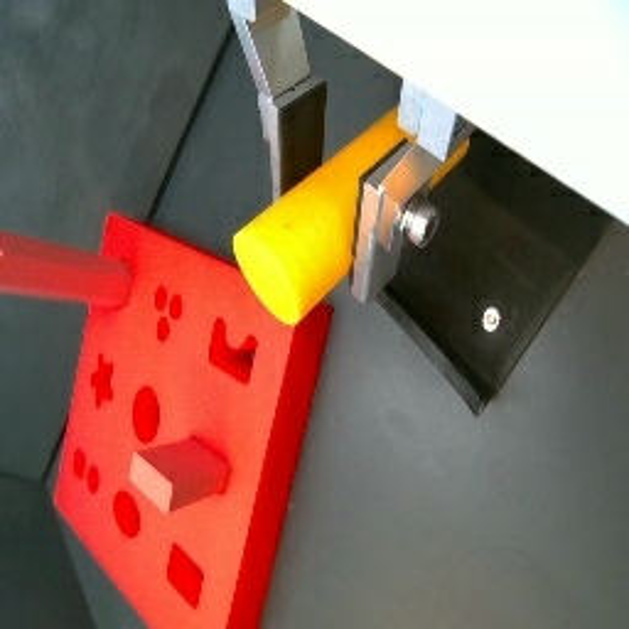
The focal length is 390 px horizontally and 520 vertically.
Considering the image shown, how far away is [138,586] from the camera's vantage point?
31.8 cm

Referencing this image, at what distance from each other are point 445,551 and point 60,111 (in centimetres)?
42.7

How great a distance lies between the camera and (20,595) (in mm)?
405

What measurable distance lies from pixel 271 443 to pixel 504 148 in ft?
0.659

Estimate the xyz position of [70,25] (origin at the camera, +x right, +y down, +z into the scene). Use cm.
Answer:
(-20.9, -19.3, 33.7)

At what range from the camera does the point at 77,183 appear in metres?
0.379

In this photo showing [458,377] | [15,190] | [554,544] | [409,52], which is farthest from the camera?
[15,190]

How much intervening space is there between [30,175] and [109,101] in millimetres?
96

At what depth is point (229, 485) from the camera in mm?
276

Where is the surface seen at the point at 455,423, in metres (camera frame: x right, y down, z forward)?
(0.097, 0.052, 0.250)

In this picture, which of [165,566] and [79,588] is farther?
[79,588]

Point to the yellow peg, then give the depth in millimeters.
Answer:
[313,222], 134 millimeters

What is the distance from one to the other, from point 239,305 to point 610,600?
0.256 metres

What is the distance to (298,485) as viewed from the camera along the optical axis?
0.305 metres

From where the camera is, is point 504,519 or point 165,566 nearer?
point 504,519

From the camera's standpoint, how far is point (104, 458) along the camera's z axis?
1.146 feet

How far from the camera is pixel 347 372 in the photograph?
0.289m

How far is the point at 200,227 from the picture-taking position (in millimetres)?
373
